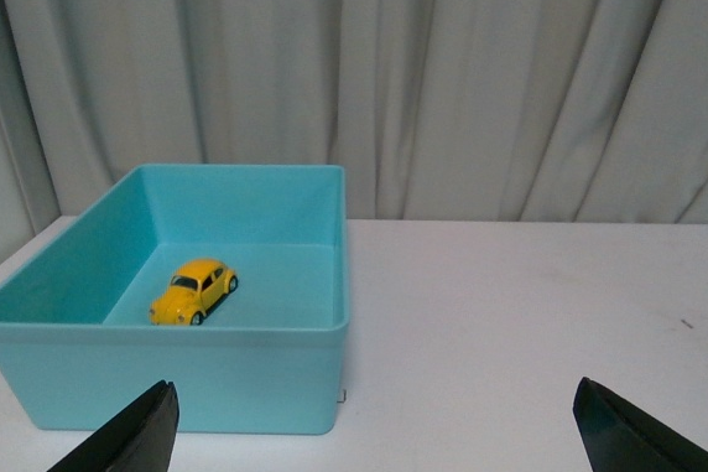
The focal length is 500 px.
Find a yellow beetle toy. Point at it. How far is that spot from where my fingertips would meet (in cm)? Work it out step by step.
Where the fingertips would meet: pixel (367, 385), depth ≈ 10.2 cm
Yellow beetle toy: pixel (194, 292), depth ≈ 45.3 cm
Forward = object depth − fingertip depth = 45.3 − 10.2 = 35.1 cm
Right of the fingertips ≈ -12.7 cm
Down from the fingertips ≈ -1.0 cm
Straight-line distance = √(forward² + right² + down²) = √(35.1² + (-12.7)² + (-1.0)²) = 37.3 cm
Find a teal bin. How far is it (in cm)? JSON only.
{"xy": [239, 378], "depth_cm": 32.3}
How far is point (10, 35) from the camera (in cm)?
57.5
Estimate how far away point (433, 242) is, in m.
0.67
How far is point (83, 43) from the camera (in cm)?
56.5
